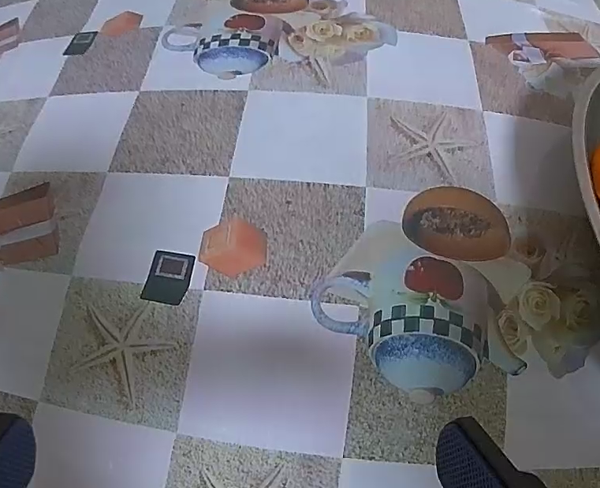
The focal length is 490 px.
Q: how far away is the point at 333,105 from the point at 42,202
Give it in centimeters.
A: 16.7 centimeters.
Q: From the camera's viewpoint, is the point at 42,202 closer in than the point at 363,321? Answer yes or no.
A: No.
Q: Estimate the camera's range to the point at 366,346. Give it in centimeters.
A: 19.4 centimeters.
